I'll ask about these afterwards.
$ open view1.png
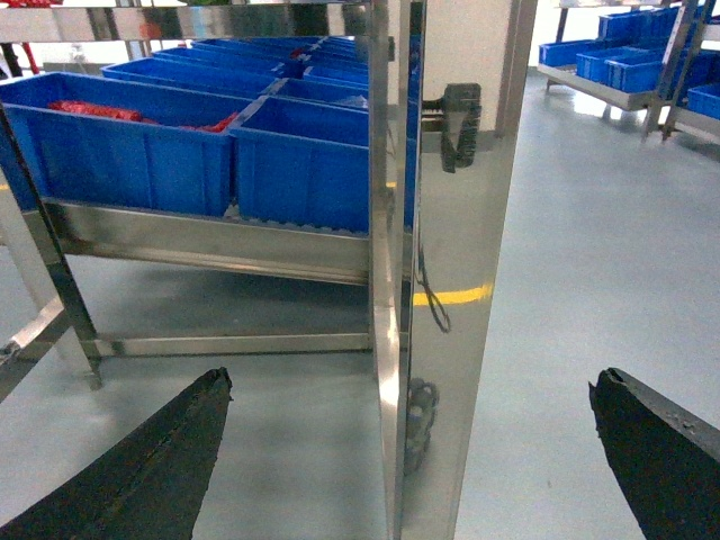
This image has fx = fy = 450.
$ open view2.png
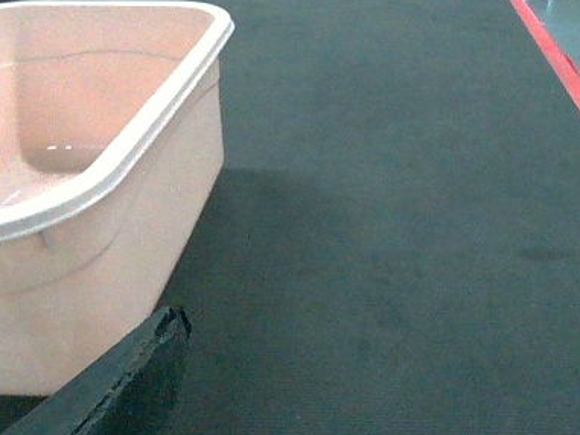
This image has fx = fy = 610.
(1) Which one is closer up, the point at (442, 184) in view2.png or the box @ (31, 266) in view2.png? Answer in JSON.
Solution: {"result": "box @ (31, 266) in view2.png"}
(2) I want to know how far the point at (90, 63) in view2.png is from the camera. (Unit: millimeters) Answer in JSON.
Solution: {"result_mm": 554}
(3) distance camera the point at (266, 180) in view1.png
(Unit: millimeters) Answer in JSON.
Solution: {"result_mm": 843}
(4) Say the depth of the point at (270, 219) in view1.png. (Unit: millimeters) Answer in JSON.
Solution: {"result_mm": 891}
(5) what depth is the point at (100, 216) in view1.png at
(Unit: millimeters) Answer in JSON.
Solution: {"result_mm": 813}
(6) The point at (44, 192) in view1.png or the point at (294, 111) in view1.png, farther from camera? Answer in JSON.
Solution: {"result": "point at (294, 111) in view1.png"}
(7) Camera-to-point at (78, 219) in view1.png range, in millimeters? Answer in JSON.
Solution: {"result_mm": 817}
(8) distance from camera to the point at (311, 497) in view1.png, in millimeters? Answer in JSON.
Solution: {"result_mm": 701}
